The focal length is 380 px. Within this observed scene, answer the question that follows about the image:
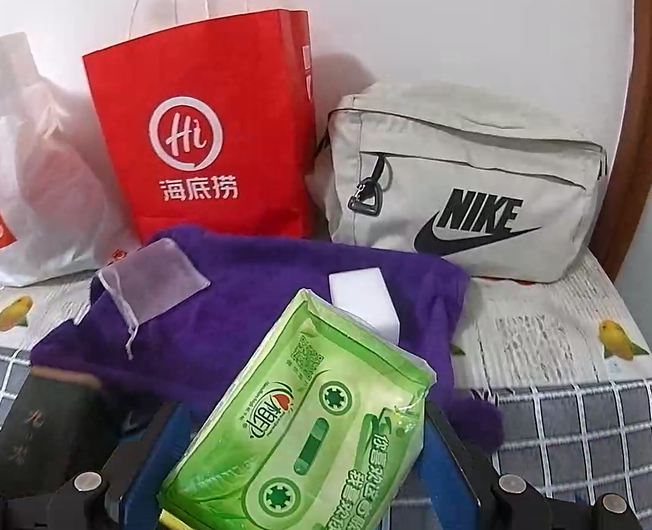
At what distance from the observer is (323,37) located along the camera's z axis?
42.9 centimetres

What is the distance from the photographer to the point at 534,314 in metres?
0.363

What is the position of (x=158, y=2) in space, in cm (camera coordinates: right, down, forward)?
(-21.2, -36.1, 38.8)

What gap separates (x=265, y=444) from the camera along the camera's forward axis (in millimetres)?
86

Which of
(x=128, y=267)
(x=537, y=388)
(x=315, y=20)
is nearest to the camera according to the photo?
(x=537, y=388)

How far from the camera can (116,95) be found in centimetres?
34.2

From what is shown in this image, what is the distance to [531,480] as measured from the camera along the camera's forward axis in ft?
0.723

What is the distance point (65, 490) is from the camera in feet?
0.183

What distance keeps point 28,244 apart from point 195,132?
25.0cm

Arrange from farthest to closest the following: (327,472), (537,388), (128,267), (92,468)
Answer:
(128,267) → (537,388) → (92,468) → (327,472)

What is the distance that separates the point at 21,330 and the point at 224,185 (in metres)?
0.312

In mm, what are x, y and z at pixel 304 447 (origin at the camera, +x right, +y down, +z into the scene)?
(-5, 45, 88)

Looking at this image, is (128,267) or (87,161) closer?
(128,267)

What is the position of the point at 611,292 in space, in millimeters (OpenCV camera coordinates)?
(372, 23, 394)

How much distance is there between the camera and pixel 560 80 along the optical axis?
43.0 cm

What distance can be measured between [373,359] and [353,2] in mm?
466

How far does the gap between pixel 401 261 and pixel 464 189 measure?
100 millimetres

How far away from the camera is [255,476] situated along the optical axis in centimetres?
8.1

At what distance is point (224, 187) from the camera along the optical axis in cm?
40.0

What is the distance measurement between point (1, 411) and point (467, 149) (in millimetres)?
548

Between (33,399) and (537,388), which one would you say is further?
(537,388)

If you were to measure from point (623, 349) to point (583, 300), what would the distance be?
0.084 meters

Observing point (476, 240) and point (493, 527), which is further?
point (476, 240)
